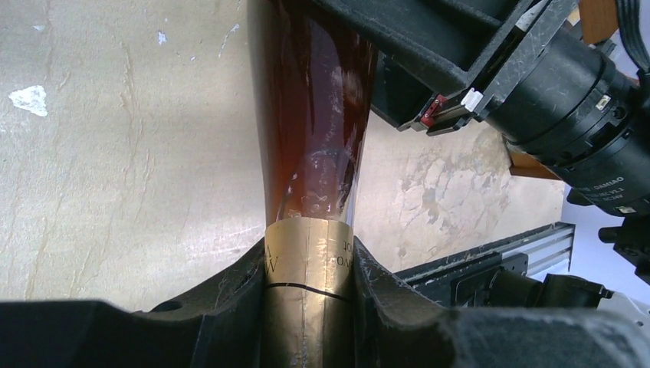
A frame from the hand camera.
depth of the spot at (445, 43)
(in inches) Answer: It's about 4.8 in away.
From the spot at (28, 21), how far is the spot at (185, 198) (inches)? Answer: Just about 5.3 in.
Work out how far the spot at (28, 21) is from the camera's viewpoint. (in inches) Answer: It's 7.4 in away.
Looking at this photo, what's the depth of the spot at (185, 198) (inches)? Answer: Roughly 9.7 in.
What's the camera depth reading for the spot at (439, 268) (inches)? Answer: Looks like 17.1 in.
Give me the range from the camera to the spot at (399, 154). (in inches) Answer: Approximately 14.5 in.
Compared with the spot at (597, 267), is the spot at (24, 44) farther from the camera? Answer: No
Report the point-to-point distance between the spot at (439, 268) and the spot at (399, 154). (in inches) Answer: Approximately 6.8 in.
